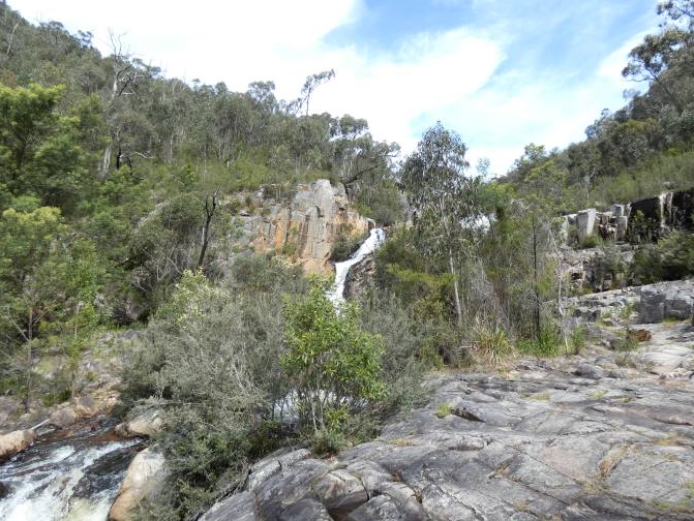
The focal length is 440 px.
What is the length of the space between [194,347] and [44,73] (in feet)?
107

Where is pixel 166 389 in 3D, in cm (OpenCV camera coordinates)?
(-501, 356, 1204)

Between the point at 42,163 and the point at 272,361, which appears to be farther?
the point at 42,163

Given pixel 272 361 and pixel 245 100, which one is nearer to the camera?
pixel 272 361

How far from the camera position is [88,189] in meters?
24.2

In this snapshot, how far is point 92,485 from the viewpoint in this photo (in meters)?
8.76

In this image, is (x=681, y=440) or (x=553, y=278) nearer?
(x=681, y=440)

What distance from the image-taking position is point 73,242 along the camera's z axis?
730 inches

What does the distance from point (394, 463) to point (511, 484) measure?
1546mm

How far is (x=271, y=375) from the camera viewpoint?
782 cm

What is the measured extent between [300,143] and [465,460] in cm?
4260

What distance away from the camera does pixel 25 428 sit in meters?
11.9

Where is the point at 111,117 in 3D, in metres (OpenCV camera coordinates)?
(-19.24, -11.70, 35.35)

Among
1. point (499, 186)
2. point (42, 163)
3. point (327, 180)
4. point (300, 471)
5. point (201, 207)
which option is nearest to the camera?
point (300, 471)

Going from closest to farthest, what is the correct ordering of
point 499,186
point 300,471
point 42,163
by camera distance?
1. point 300,471
2. point 499,186
3. point 42,163

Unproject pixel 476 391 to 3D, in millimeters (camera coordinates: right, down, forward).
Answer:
(2572, 2601, 8682)

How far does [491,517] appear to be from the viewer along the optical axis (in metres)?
4.30

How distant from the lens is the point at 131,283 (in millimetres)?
24012

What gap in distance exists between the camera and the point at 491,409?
7180mm

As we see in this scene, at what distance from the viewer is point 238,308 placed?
9705 millimetres

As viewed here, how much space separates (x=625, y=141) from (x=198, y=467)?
44069 millimetres

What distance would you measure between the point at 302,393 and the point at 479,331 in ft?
20.8

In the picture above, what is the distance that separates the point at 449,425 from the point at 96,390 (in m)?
12.7
